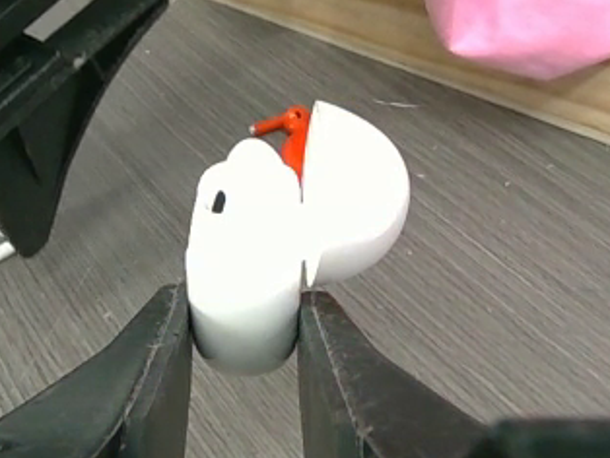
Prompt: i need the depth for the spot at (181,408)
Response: It's about 12.6 centimeters away.

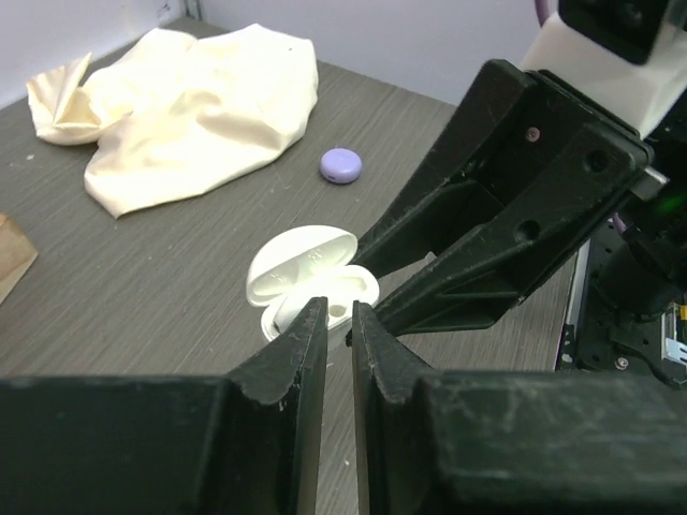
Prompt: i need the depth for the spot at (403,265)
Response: It's about 20.8 centimeters away.

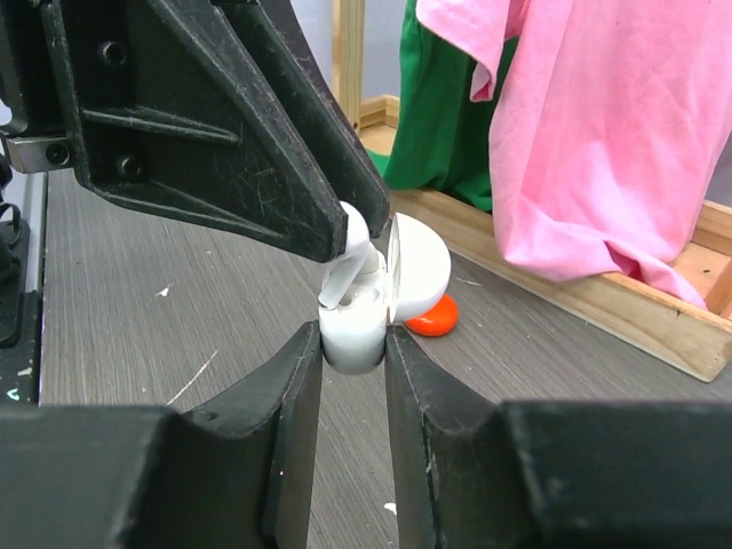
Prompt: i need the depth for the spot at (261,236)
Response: It's about 11.7 centimeters away.

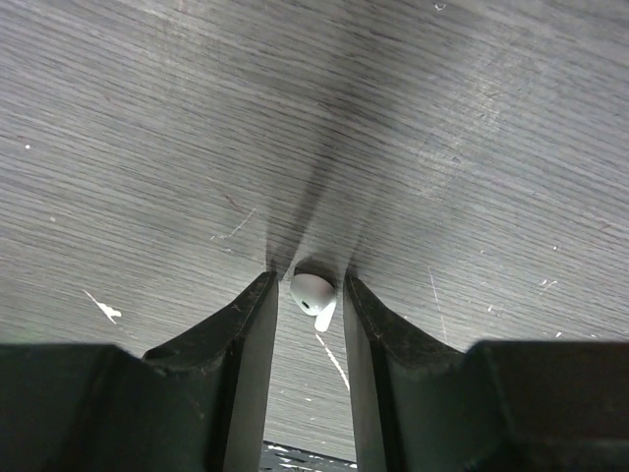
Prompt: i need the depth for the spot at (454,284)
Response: It's about 14.5 centimeters away.

